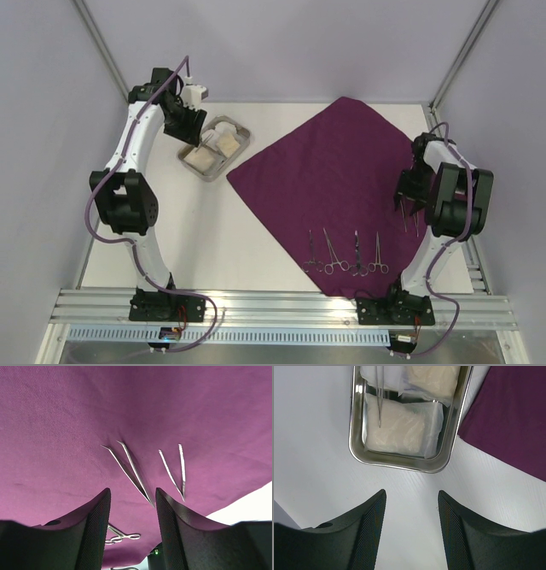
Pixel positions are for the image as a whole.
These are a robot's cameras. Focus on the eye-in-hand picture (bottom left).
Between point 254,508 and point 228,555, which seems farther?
point 254,508

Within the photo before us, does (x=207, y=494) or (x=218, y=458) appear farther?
(x=207, y=494)

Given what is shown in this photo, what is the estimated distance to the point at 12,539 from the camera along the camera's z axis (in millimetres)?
35

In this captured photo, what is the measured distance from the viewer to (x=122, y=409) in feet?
0.325

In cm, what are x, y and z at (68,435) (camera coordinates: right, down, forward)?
(-4.5, -2.2, 11.2)

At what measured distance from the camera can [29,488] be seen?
16.1cm

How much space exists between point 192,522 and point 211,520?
11mm

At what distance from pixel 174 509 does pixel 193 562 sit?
3.3 cm

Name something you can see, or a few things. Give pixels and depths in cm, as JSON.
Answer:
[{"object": "cloth", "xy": [63, 429], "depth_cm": 10.8}]

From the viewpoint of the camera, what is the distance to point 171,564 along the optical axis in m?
0.089

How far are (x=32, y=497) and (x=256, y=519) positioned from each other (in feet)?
1.132

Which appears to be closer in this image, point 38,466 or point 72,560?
point 72,560

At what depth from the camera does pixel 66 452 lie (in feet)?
0.410

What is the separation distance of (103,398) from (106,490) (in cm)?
7.2

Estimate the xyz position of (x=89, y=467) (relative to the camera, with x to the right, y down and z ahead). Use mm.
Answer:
(-38, 0, 141)

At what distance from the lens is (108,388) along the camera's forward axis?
88 millimetres

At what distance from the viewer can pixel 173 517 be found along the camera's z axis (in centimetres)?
8.3

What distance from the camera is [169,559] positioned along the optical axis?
92mm
